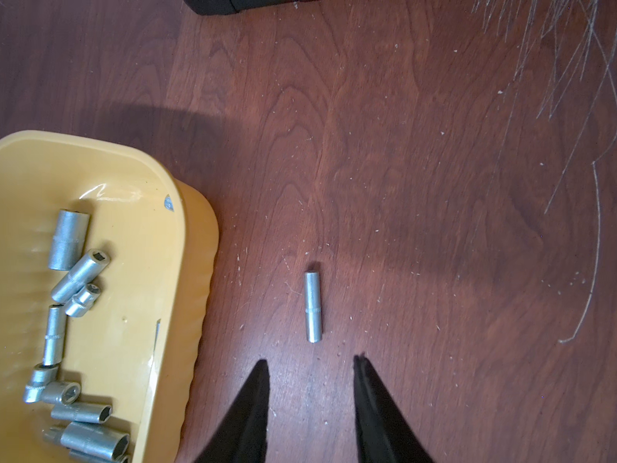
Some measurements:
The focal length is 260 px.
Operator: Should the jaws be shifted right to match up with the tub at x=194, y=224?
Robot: No.
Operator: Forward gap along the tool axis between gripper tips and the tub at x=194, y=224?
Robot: Roughly 0.079 m.
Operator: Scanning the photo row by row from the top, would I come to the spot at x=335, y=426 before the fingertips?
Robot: No.
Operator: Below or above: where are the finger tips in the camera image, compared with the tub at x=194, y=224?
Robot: Below.
